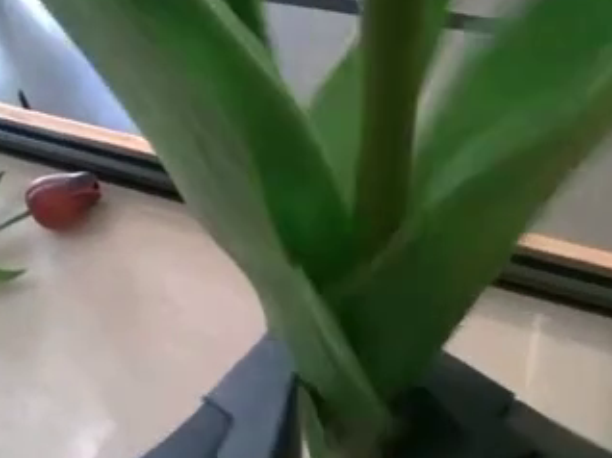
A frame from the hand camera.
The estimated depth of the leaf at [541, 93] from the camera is 0.075 meters.
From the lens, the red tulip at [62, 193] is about 0.387 meters away.
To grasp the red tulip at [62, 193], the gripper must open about 0.045 meters.
